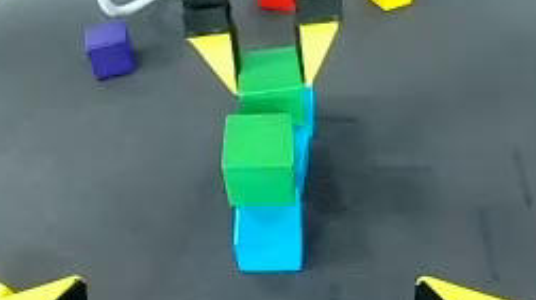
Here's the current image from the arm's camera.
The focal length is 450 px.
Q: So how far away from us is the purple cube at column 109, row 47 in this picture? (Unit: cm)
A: 30.0 cm
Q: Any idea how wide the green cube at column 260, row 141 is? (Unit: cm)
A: 3.0 cm
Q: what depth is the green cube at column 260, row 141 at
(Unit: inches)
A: 7.5 in
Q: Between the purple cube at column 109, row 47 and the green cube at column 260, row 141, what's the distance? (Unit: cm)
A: 16.5 cm
